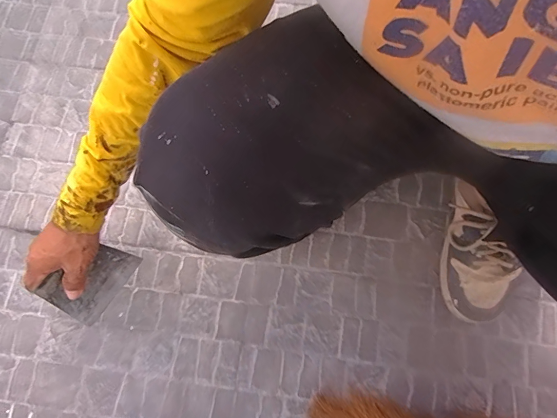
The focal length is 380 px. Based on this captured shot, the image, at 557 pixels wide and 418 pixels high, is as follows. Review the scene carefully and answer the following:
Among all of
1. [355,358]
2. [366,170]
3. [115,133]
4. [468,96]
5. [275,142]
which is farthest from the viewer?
[355,358]

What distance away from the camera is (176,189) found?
20.9 centimetres

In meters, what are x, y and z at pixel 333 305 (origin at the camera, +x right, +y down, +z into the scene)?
(0.085, 0.147, 0.575)

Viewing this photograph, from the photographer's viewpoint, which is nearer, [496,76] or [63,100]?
[496,76]

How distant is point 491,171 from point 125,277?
475mm

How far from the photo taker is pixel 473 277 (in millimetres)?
533

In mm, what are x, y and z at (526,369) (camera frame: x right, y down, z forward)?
(362, 235, 546)

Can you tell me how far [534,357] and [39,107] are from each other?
90.8 cm

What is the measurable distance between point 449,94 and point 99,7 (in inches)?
29.39

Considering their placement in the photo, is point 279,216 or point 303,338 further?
point 303,338

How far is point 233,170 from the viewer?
7.68 inches

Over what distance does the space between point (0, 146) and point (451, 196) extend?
2.546ft

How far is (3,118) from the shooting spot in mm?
669

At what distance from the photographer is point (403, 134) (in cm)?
29.5

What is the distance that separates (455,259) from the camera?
548 mm

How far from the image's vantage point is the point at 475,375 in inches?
21.75

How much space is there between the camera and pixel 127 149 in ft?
1.33

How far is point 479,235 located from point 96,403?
605mm

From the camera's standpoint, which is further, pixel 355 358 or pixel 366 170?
pixel 355 358

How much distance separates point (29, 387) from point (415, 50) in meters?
0.67

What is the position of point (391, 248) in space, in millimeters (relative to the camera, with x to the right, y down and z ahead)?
(177, 62, 588)

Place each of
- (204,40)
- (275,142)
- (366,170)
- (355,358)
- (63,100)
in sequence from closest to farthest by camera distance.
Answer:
(275,142), (366,170), (204,40), (355,358), (63,100)

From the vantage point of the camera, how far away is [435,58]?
0.730 feet
